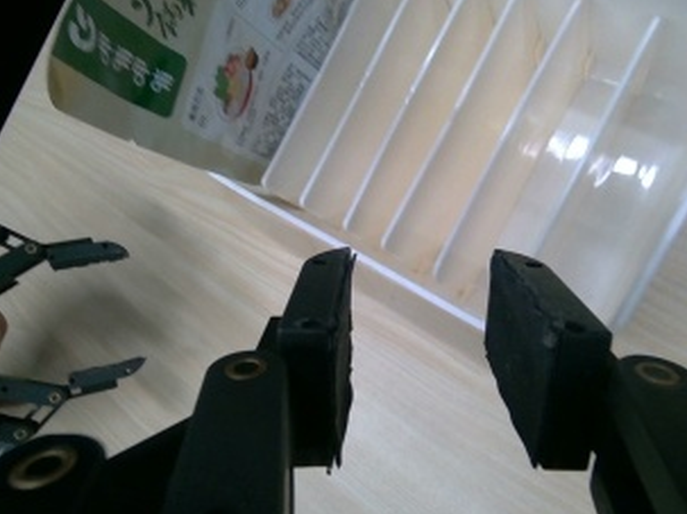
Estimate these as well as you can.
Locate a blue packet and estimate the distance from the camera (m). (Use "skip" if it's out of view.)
skip
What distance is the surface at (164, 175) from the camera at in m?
about 0.354 m
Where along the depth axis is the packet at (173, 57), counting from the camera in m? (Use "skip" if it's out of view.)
about 0.169 m
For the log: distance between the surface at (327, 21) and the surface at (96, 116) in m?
about 0.117 m
